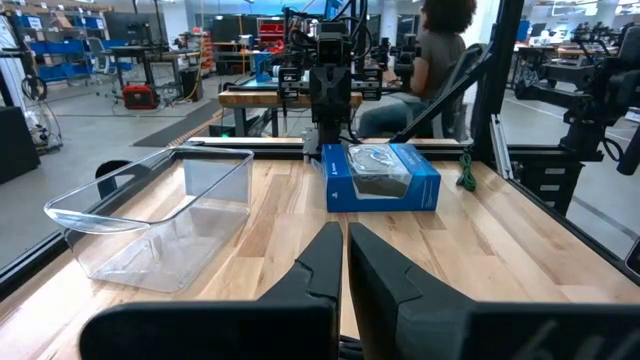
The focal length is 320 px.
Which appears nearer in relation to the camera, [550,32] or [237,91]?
[237,91]

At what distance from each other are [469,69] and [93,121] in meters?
4.52

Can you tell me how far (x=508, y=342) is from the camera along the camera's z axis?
0.04 meters

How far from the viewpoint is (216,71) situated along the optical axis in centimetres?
482.4

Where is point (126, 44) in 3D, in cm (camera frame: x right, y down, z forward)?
(-269.8, -189.8, 441.5)

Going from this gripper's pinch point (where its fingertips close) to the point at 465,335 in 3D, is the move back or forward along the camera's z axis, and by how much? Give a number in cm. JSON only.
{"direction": "back", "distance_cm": 7.3}

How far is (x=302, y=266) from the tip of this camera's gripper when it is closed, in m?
0.04

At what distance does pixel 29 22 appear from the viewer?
389.7 cm

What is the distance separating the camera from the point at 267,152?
2.440 feet

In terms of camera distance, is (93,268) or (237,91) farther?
(237,91)

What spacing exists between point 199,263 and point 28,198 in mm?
2594

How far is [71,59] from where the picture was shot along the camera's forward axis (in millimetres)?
4446

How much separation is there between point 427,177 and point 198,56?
4.84 metres

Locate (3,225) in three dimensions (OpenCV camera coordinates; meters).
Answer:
(-1.891, 0.257, 1.902)

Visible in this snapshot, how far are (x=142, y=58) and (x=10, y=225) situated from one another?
3208mm

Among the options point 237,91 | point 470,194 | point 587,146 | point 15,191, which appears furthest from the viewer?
point 15,191

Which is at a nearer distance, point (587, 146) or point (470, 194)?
point (470, 194)

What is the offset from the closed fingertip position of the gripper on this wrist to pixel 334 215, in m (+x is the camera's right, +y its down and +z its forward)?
(0.009, 0.034, 0.405)

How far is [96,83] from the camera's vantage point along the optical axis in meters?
4.99

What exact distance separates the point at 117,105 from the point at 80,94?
92.0 cm

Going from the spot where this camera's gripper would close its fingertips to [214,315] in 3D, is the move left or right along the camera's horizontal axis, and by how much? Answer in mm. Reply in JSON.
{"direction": "left", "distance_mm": 22}

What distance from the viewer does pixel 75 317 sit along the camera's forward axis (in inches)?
12.95

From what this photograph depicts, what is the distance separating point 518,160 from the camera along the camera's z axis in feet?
2.37

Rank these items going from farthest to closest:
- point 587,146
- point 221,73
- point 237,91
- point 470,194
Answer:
point 221,73
point 237,91
point 587,146
point 470,194

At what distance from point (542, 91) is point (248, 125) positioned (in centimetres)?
156.3

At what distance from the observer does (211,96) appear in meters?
4.88

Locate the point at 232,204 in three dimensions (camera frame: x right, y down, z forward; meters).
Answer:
(-0.133, 0.033, 0.478)
